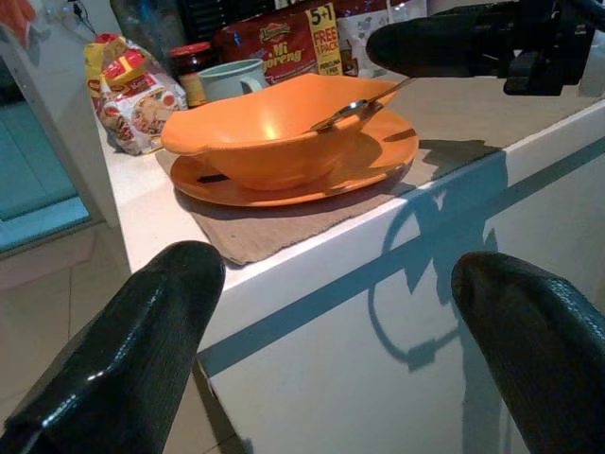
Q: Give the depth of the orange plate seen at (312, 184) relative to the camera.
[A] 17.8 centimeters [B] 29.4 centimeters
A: [B]
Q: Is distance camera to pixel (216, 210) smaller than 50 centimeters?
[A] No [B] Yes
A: [B]
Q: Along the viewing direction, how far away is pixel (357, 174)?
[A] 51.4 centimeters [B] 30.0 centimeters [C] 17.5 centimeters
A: [B]
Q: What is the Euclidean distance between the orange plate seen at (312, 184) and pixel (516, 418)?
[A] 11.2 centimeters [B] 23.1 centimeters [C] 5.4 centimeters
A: [B]
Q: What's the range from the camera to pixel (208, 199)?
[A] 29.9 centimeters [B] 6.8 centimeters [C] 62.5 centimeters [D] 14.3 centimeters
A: [A]
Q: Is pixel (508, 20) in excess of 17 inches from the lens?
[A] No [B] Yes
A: [A]
